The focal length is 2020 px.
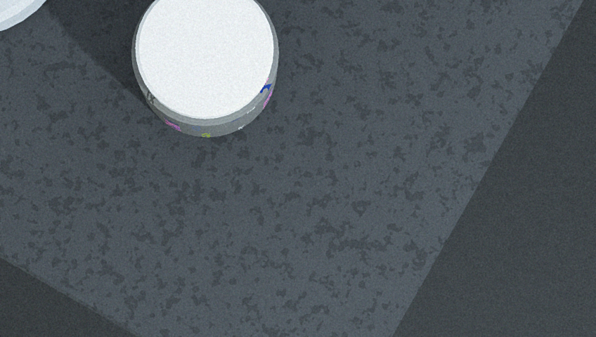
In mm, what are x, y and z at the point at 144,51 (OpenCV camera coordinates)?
(-82, -62, 1072)

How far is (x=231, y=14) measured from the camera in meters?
1.075

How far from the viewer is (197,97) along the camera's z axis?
3.515ft

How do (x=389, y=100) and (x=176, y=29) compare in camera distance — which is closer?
(x=176, y=29)

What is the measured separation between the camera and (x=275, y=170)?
1165 millimetres

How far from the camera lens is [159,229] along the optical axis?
45.69 inches

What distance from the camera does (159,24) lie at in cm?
107.4

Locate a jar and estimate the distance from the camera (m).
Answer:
(206, 63), 1.073 m

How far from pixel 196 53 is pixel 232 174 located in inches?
4.44

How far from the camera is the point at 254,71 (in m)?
1.073

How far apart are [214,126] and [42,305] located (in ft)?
2.437

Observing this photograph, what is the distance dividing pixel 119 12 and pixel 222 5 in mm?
113

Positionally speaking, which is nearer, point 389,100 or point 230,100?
point 230,100

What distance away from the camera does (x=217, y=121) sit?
1.089m

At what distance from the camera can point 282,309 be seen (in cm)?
115.9

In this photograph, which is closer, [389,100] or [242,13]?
[242,13]

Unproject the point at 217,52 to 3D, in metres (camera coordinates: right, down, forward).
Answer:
(-0.043, -0.062, 1.073)
